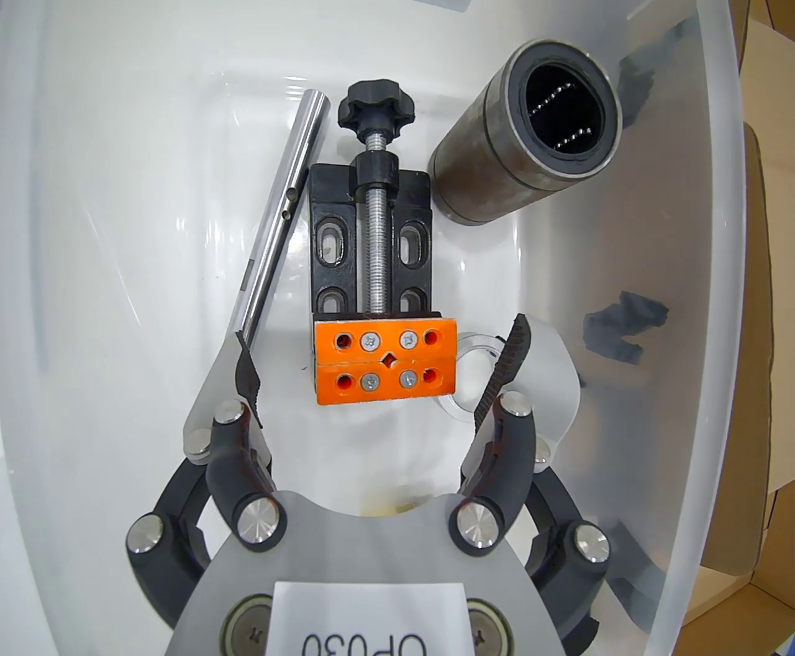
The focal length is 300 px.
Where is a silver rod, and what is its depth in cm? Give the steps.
Location: (305, 135)
Edges: (263, 212), (292, 221)
Span in pixels = sqrt((292 - 263)^2 + (221 - 212)^2) = 30 px
True span ≈ 1.4 cm
Depth = focal length * true span / span in pixels = 300 * 1.4 / 30 = 14.0 cm
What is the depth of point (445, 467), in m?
0.180
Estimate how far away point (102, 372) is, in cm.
14.3
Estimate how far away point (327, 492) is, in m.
0.169
